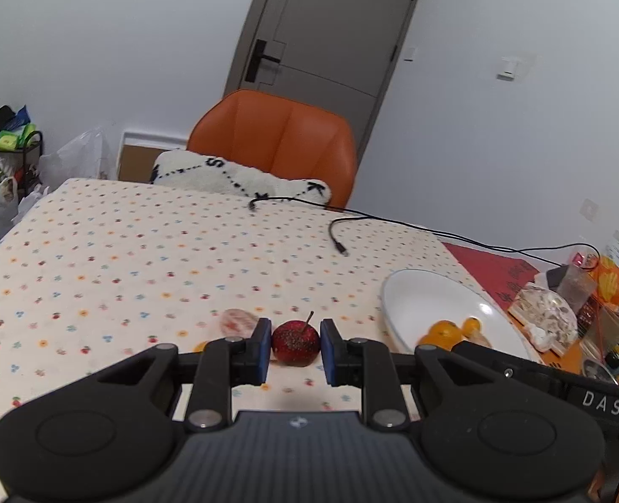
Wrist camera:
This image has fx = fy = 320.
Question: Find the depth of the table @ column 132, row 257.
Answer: 28.9 centimetres

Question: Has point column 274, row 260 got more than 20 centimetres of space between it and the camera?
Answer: Yes

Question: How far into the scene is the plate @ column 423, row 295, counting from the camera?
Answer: 37.2 centimetres

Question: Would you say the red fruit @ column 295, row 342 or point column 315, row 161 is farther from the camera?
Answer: Point column 315, row 161

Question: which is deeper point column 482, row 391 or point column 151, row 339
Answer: Point column 151, row 339

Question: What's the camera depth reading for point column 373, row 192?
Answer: 170.1 centimetres

